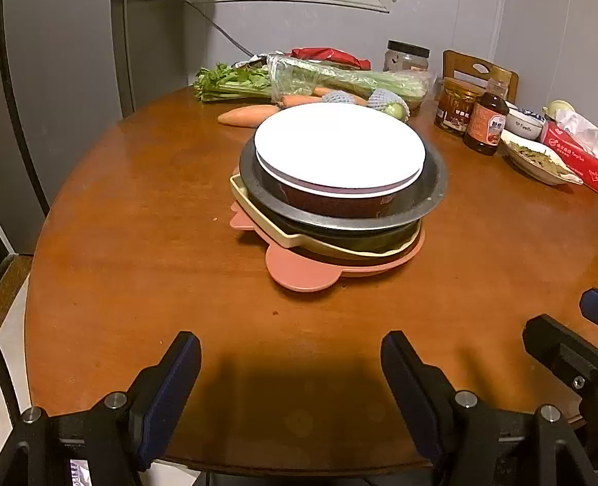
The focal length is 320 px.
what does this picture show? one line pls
A stack of bowls and pans on a wooden table, with vegetables, jars and a bottle behind it and black gripper fingers in the foreground.
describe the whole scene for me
A round, brown wooden table has a stack of dishes in the middle, with a white disc on top, a grey metal pan below it, and beige and pinkish-red pieces at the bottom. Behind the stack are carrots, leafy green stalks and a plastic-wrapped vegetable, with jars, a bottle and a bowl of food to the right. Black gripper fingers show along the bottom edge.
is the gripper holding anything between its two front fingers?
No, they're empty.
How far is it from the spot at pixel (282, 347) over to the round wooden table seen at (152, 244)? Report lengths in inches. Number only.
5.3
